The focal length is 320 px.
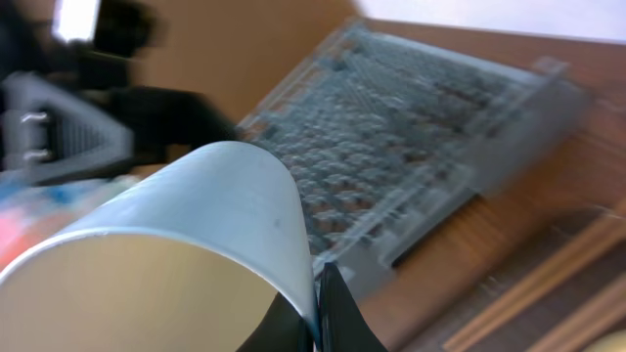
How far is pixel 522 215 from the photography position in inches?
14.18

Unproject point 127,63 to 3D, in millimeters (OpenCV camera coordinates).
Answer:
(-136, -83, 235)

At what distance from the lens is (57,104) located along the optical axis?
0.556ft

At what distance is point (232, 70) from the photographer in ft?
2.772

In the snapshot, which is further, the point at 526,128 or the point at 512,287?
the point at 526,128

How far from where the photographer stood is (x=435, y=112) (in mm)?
517

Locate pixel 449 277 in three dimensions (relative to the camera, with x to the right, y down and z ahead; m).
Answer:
(0.164, 0.121, 0.372)

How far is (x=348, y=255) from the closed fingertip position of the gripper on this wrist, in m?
0.294

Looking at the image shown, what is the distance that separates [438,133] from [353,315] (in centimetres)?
47.6

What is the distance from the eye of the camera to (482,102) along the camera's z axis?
1.537 ft

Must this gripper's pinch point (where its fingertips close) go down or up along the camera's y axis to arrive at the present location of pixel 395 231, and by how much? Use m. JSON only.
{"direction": "down", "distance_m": 0.034}

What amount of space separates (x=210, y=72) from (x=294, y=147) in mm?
320

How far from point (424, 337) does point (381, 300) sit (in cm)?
6.9

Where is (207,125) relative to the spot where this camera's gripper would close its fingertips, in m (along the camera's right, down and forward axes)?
(-0.079, -0.073, 0.152)

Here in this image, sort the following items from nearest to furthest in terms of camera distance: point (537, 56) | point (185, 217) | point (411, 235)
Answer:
point (185, 217), point (411, 235), point (537, 56)

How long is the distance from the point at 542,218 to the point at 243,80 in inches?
29.42

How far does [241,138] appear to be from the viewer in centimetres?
24.0

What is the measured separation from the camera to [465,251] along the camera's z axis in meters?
0.378

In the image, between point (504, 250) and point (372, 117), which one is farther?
point (372, 117)

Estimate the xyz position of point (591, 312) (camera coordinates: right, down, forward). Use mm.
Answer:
(250, 122, 279)

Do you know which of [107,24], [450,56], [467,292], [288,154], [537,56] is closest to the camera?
[107,24]

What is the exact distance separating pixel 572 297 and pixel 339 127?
0.462 meters

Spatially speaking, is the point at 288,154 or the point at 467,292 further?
the point at 288,154

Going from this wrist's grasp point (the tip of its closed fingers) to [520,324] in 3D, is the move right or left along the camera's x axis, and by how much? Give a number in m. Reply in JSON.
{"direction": "right", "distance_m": 0.205}

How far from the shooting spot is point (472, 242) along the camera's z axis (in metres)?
0.378

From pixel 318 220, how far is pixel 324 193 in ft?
0.182

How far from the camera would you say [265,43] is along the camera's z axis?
0.846 metres
